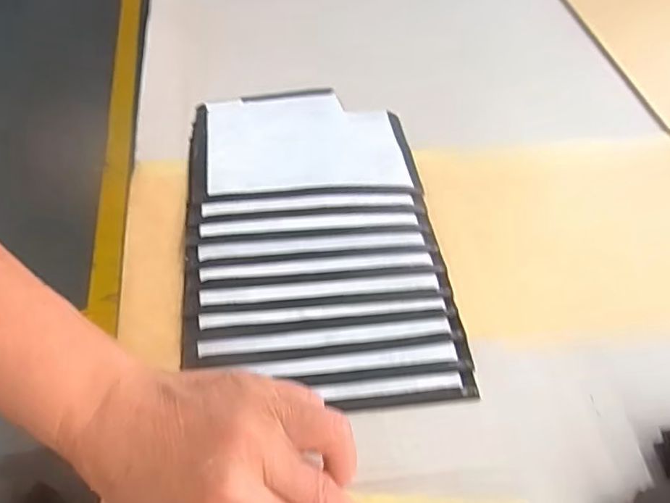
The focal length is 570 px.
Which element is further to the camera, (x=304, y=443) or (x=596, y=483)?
(x=596, y=483)

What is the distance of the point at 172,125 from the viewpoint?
74.6 centimetres

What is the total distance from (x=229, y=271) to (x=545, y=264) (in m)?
0.25

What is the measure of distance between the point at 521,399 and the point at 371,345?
9.4 centimetres

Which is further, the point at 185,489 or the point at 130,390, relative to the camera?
the point at 130,390

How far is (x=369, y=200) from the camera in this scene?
41.9 cm

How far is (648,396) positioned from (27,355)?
0.33 m

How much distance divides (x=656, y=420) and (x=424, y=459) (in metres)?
0.14

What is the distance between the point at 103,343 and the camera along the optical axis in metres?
0.28

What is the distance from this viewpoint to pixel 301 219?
0.40 metres

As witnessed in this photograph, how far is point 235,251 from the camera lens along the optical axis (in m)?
0.38

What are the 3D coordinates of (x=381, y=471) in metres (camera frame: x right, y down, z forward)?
(0.025, 0.118, 0.306)

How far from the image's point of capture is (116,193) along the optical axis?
4.701 feet

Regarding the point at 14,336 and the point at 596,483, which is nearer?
the point at 14,336

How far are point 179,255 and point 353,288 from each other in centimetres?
11.8

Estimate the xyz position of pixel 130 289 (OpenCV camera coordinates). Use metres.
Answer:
(-0.131, 0.024, 0.367)

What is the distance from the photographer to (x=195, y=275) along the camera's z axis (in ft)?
1.21

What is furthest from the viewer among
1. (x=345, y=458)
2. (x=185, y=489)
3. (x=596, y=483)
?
(x=596, y=483)

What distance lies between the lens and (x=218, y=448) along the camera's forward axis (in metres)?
0.24

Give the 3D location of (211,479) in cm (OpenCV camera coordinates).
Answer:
(-5.1, 9.4, 23.6)

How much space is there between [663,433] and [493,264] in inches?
6.79

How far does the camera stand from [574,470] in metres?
0.31

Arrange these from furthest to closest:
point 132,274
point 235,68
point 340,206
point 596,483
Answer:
point 235,68 > point 340,206 > point 132,274 > point 596,483
